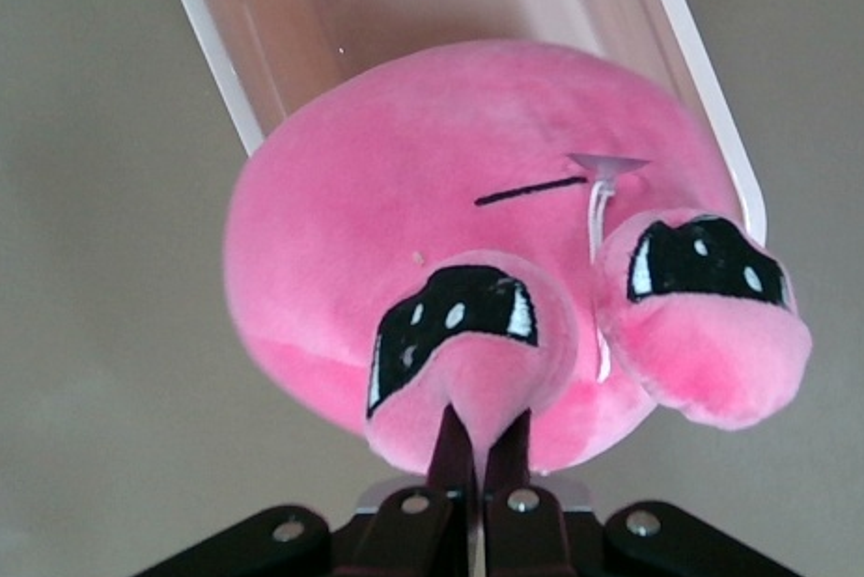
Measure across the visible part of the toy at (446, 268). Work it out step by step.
Actual size: about 15.1 cm
Edge pixels: (234, 317), (735, 204)
Size in the image = sqrt((735 - 234)^2 + (317 - 204)^2) = 514 px
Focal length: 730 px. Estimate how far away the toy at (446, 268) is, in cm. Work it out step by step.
Distance from the camera = focal length * actual size / size in the image = 730 * 15.1 / 514 = 21.4 cm
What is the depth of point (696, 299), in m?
0.16
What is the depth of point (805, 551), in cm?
54.0
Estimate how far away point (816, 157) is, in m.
0.52
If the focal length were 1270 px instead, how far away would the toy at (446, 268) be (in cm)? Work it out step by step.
Distance from the camera = focal length * actual size / size in the image = 1270 * 15.1 / 514 = 37.3 cm
